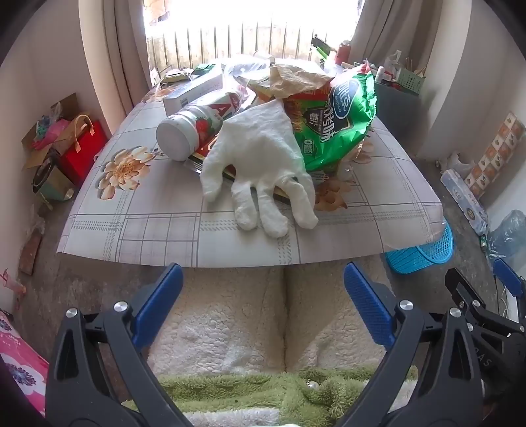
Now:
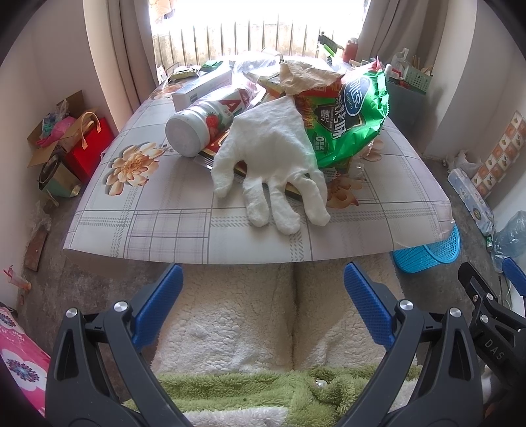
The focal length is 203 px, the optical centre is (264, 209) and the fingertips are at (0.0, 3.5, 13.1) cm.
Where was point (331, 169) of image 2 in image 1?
[320, 173]
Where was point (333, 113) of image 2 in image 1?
[322, 116]
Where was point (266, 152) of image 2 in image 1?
[255, 156]
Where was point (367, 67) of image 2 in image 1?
[357, 70]
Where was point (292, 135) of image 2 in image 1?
[280, 139]
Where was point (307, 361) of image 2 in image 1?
[299, 363]
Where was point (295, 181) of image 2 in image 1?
[283, 184]
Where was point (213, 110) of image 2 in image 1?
[203, 115]
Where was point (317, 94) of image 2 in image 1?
[306, 97]
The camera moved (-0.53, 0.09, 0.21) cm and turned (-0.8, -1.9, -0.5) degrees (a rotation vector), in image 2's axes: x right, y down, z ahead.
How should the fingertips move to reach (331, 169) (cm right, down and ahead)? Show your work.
Match in image 1: (320, 173)
Lens distortion: small
With the camera's turn undone = (320, 173) rotated by (0.8, 1.9, 0.5) degrees = (328, 170)
Parallax in x = 328 − 331 = -3 px, too small to triangulate
Estimated depth ≈ 23.3 cm
Right of the camera ≈ 8.1 cm
Down from the camera ≈ -4.8 cm
Offset = (right, down, depth) − fingertips = (8.1, -4.8, 23.3) − (0.0, 3.5, 13.1) = (8.1, -8.3, 10.2) cm
Between the fingers? no
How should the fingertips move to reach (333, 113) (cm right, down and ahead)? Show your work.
Match in image 1: (322, 116)
Lens distortion: too large to triangulate
Estimated depth ≈ 24.7 cm
Right of the camera ≈ 9.5 cm
Down from the camera ≈ -13.2 cm
Offset = (right, down, depth) − fingertips = (9.5, -13.2, 24.7) − (0.0, 3.5, 13.1) = (9.5, -16.7, 11.6) cm
Between the fingers? no
